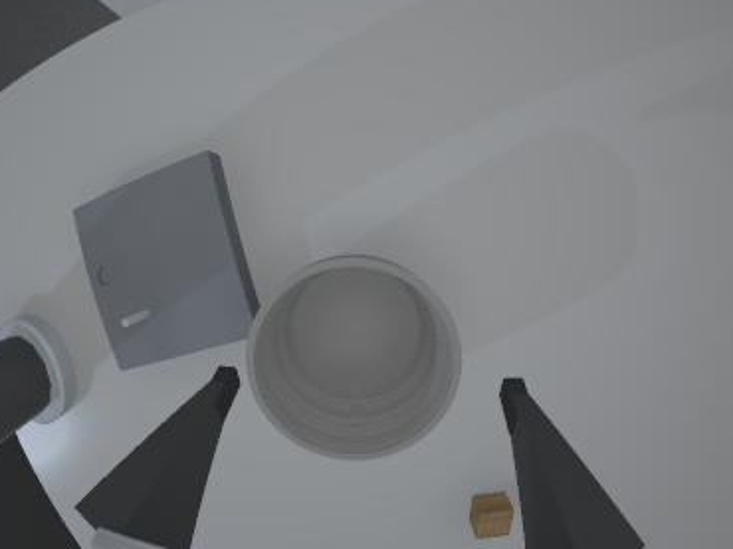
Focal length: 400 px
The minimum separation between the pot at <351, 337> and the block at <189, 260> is 1.0 centimetres.
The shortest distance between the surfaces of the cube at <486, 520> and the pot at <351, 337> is 11.4 centimetres.
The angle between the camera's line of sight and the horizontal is 82°.
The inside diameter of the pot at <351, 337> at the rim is 9.3 centimetres.
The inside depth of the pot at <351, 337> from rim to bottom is 7.0 centimetres.
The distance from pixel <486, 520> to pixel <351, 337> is 16.8 centimetres.
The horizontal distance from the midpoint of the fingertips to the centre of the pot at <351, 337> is 1.5 centimetres.
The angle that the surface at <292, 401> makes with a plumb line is 4°.
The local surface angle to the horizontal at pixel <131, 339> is 0°.
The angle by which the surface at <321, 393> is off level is 80°.
